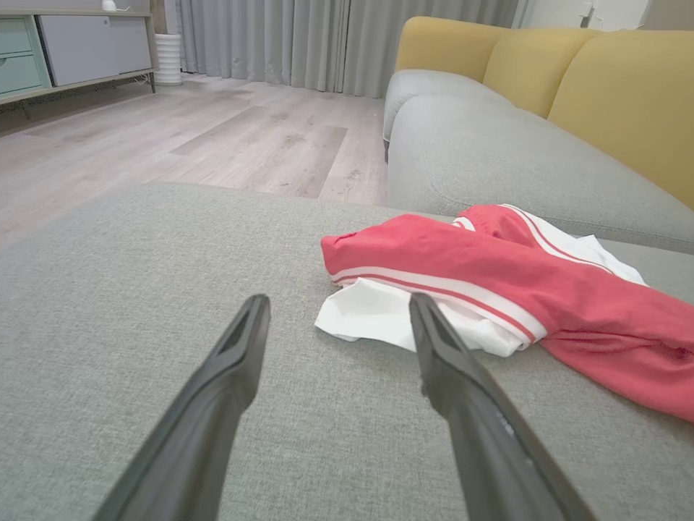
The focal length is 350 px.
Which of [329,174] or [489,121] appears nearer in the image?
[489,121]

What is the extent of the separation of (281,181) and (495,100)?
955 mm

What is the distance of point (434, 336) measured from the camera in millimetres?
86

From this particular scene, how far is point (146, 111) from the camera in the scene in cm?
213.3

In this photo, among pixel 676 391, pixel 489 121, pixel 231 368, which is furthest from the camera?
pixel 489 121

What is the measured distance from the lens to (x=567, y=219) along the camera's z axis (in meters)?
0.58

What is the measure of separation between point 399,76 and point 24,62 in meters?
1.94

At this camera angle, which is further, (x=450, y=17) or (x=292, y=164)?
(x=450, y=17)

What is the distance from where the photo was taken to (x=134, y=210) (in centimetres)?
37.0

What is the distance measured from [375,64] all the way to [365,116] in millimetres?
1006

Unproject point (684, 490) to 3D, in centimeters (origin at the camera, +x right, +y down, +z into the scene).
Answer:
(17.4, 11.8, 17.0)

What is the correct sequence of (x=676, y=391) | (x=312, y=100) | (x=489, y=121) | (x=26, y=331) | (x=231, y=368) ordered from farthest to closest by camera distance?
1. (x=312, y=100)
2. (x=489, y=121)
3. (x=26, y=331)
4. (x=676, y=391)
5. (x=231, y=368)

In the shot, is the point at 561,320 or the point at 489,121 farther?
the point at 489,121

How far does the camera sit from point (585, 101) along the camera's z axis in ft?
3.98

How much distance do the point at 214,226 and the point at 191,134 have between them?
1.74 metres

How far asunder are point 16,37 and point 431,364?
228.1 cm

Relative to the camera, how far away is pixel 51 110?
6.355ft

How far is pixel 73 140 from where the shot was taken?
1.56 metres

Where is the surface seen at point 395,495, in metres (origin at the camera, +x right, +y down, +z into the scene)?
(0.023, 0.109, 0.158)

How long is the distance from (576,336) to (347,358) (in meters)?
0.15

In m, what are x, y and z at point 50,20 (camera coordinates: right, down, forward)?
(-1.415, -1.152, 1.614)

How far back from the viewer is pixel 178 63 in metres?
2.85

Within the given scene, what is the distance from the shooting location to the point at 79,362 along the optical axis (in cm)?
19.8
